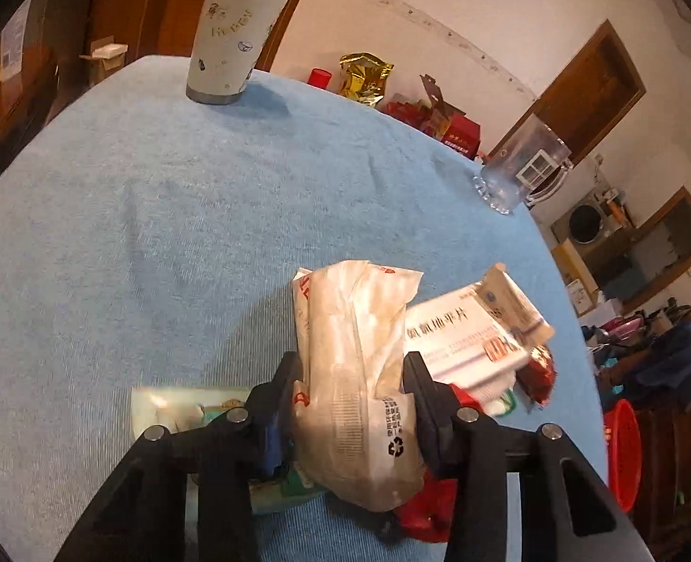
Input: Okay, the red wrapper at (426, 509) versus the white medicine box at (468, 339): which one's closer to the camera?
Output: red wrapper
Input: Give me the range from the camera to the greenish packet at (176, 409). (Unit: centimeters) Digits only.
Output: 8.7
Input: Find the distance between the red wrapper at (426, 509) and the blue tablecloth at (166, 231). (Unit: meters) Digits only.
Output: 0.201
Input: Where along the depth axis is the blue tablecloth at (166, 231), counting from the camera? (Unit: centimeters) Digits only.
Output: 14.7
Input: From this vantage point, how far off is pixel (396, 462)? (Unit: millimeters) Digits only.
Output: 76
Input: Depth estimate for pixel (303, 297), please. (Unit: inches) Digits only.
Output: 5.0
